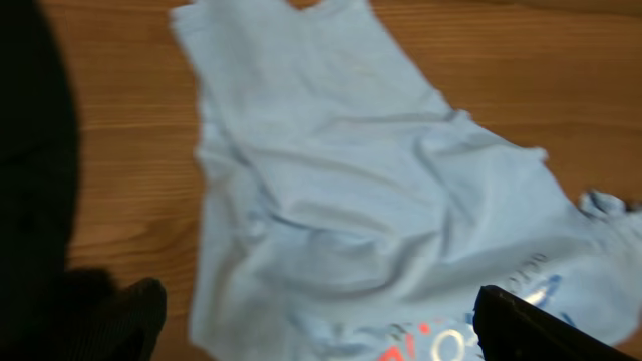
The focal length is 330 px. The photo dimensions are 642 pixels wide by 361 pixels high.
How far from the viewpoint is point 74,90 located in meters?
0.295

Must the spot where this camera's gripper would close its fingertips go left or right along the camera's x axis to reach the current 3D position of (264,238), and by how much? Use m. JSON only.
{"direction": "left", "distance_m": 0.054}

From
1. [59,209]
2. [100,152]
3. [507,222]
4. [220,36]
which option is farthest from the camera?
[507,222]

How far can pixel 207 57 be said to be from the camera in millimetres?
326

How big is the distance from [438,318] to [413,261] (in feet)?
0.205

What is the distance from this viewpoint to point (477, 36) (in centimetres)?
39.9

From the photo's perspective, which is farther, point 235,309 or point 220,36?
point 220,36

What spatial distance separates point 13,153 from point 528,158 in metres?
0.511

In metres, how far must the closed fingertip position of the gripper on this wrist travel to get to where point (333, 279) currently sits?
0.228

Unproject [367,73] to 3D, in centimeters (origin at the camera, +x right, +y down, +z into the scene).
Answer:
(5.0, -11.9, 36.0)

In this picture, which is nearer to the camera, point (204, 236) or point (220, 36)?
point (204, 236)

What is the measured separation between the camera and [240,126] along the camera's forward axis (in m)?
0.321

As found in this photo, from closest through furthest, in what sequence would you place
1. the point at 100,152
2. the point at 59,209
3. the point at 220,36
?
the point at 59,209, the point at 100,152, the point at 220,36

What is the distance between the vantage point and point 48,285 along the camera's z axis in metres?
0.248

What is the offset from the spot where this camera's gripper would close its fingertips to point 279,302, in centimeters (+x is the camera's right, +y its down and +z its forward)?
(-3.9, 7.8, 20.6)

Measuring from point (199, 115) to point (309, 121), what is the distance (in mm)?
108

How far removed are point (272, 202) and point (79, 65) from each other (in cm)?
21.9

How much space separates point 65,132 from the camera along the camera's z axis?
0.928 feet

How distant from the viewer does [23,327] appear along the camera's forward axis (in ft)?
0.772

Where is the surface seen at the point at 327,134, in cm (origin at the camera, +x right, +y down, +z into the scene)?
(0.5, -4.8, 33.8)

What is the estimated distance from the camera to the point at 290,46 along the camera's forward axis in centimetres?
34.6

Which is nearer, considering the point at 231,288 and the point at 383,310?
the point at 231,288

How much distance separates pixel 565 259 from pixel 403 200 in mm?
209

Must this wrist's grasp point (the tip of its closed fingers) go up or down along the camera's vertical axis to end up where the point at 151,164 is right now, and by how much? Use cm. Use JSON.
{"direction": "up", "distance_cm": 4.9}

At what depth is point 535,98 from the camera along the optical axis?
401 mm

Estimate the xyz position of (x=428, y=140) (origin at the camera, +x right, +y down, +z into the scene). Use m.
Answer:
(0.118, -0.045, 0.361)

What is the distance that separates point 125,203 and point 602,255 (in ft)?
1.711
